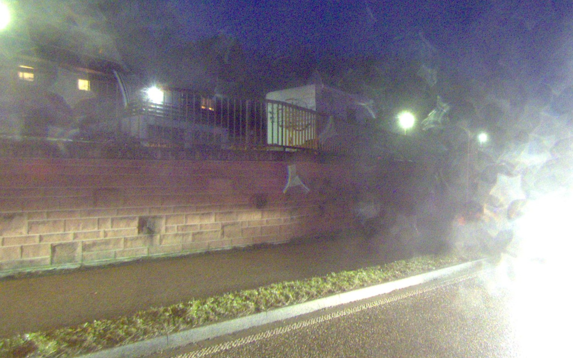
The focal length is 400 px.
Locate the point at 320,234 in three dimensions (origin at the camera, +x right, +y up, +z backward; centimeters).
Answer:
(78, -121, -895)

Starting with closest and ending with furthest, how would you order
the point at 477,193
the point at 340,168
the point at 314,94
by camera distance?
the point at 340,168 < the point at 314,94 < the point at 477,193

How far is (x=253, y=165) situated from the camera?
765 cm

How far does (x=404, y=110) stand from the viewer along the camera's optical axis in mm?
64187

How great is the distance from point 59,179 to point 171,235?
179 centimetres

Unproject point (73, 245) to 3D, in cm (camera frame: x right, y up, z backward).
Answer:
(-300, -91, -595)

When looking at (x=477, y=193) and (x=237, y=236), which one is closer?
(x=237, y=236)

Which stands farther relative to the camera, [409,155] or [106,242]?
[409,155]

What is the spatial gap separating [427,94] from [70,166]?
65.0m

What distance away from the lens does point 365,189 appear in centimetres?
1122

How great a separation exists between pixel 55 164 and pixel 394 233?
22.2 feet

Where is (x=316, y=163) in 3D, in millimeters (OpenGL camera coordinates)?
(691, 331, -9017)

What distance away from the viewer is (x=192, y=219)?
22.9 ft

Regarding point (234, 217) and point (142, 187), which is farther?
point (234, 217)

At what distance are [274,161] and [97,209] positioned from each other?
319 centimetres

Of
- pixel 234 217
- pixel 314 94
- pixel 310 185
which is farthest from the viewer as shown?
pixel 314 94

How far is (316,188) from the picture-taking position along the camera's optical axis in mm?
8997

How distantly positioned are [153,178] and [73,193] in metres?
1.12

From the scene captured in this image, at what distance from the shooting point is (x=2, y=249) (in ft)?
18.1

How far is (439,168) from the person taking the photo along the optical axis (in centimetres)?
1797

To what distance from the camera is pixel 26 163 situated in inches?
225

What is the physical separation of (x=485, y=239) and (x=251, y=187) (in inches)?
200

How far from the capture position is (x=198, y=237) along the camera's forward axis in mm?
6985
